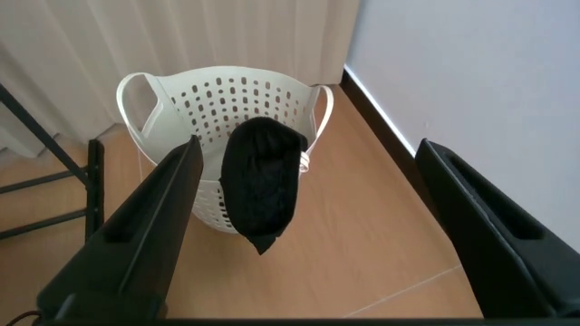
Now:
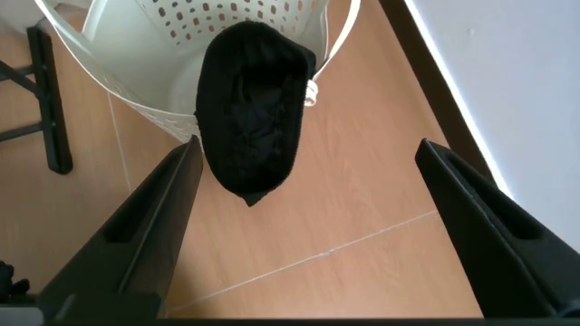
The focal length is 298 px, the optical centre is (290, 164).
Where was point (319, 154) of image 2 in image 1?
[320, 229]
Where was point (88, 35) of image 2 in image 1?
[145, 134]
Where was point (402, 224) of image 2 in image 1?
[403, 290]
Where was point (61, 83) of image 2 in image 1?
[106, 179]
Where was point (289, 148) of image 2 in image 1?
[290, 201]
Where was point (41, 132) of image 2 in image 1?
[84, 217]
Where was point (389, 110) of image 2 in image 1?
[377, 190]
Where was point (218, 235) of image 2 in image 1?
[230, 306]
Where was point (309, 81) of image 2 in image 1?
[302, 153]
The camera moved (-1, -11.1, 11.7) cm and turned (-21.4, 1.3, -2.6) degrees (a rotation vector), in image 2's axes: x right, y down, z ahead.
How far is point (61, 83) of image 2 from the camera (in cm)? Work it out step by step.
In image 1: (106, 179)
Lens distortion: too large to triangulate
Depth ≈ 75.1 cm
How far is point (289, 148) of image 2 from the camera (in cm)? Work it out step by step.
In image 1: (290, 201)
Lens distortion: small
With the camera's turn undone = (290, 201) rotated by (21.4, -1.3, 2.6) degrees = (284, 88)
Disparity in y = 88 − 148 = -60 px
Pixels from centre = 88 − 164 = -76 px
Depth = (focal length × move down − pixels from centre × move ahead) ÷ disparity = (298 × (-11.1) − (-76) × 11.7) ÷ (-60) = (-3307.8 − (-889.2)) ÷ (-60) = -2418.6 ÷ (-60) = 40.3 cm
